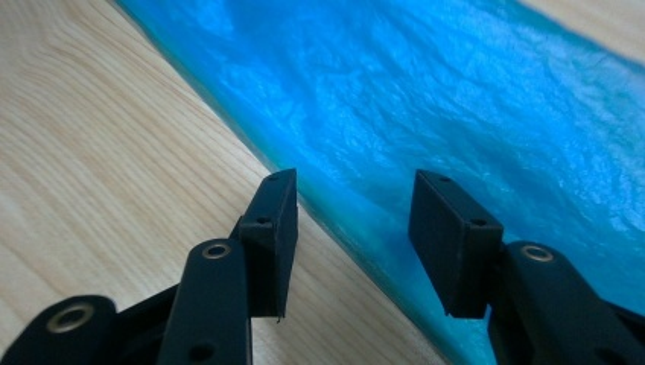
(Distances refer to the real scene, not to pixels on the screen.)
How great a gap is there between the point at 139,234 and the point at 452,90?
0.130 meters

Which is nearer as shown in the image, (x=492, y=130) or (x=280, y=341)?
(x=280, y=341)

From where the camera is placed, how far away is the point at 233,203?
118 mm

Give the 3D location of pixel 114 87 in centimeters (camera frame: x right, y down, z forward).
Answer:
(-8.4, -3.8, 13.3)

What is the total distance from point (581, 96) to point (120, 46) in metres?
0.193

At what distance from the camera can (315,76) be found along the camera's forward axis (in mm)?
135

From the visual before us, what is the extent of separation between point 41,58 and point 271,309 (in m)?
0.146

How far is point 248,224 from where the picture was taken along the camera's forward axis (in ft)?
0.235

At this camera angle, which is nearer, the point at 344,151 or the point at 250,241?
the point at 250,241

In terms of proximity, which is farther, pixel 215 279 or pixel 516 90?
pixel 516 90

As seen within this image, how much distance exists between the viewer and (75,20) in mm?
144

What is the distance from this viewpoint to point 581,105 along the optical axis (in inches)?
5.20

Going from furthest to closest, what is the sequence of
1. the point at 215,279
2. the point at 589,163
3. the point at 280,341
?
the point at 589,163 → the point at 280,341 → the point at 215,279

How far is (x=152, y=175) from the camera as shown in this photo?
0.396 ft

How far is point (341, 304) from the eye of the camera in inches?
4.21

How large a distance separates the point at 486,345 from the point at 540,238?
0.043 metres

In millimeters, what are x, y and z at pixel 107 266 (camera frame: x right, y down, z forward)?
(-72, 28, 110)

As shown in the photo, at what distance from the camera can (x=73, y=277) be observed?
0.109 meters

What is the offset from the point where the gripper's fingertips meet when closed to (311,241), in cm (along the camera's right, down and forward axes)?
(-1.3, 1.4, 0.1)

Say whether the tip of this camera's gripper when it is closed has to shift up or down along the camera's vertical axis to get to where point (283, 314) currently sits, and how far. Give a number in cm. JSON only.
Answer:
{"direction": "down", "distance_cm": 2.5}

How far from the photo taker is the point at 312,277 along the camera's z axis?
110 mm

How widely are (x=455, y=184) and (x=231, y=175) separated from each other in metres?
0.076

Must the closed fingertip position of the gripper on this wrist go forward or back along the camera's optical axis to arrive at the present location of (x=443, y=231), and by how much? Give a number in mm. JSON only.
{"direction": "back", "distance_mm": 34}

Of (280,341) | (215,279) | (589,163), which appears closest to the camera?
(215,279)

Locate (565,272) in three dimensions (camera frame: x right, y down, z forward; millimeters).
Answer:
(45, 17, 61)

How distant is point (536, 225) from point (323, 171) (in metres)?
0.078

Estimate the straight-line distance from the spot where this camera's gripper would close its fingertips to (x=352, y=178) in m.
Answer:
0.012
